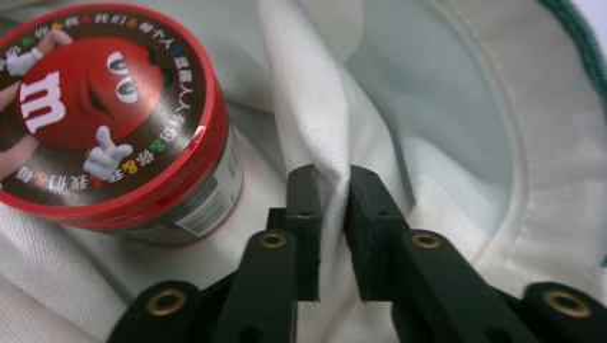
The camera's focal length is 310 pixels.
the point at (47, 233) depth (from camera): 100 millimetres.
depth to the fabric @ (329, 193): 95 millimetres.
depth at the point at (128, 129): 76 millimetres.
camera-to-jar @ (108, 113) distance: 77 millimetres.
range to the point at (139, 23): 88 millimetres.
